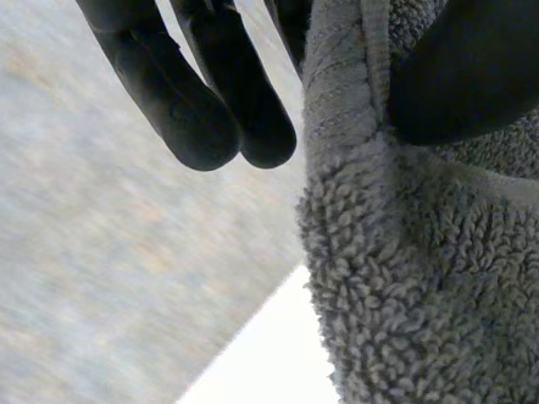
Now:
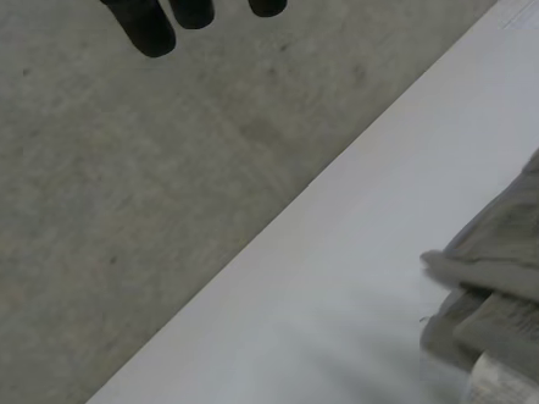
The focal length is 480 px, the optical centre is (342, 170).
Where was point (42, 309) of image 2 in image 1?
[185, 267]
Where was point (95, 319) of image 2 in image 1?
[229, 275]
